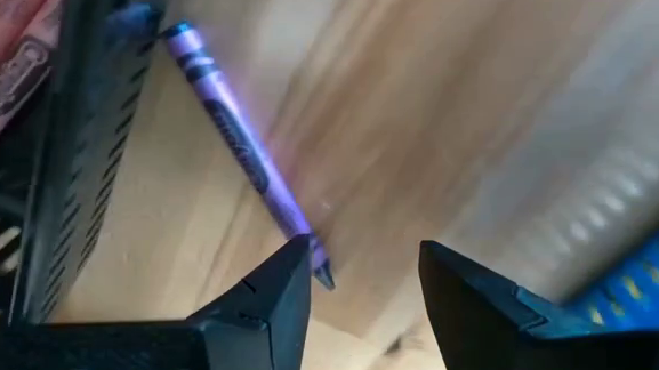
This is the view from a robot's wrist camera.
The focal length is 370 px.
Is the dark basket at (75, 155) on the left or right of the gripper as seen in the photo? Left
